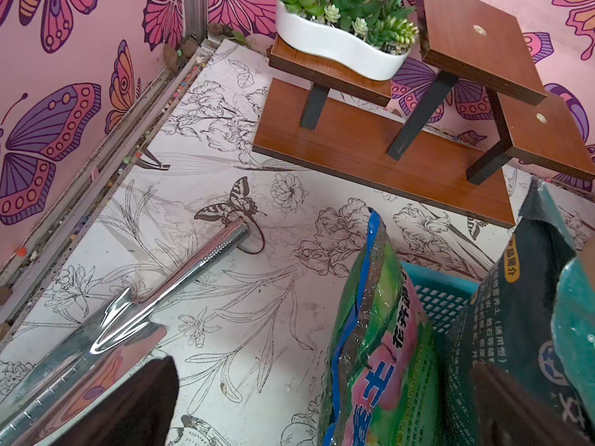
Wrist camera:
The separation between the fingertips and the bag at 378,428 measures 0.154 m.
The metal trowel is positioned to the gripper's left.
Along the tool axis, the metal trowel sits beyond the tool tip by 0.155 m.
